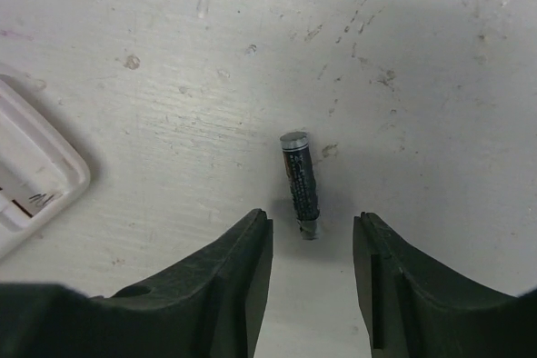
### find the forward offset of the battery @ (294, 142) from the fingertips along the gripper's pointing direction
Estimated 1.8cm.

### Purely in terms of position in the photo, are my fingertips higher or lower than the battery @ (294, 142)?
The fingertips are lower in the photo.

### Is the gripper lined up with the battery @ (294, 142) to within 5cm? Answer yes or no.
Yes.

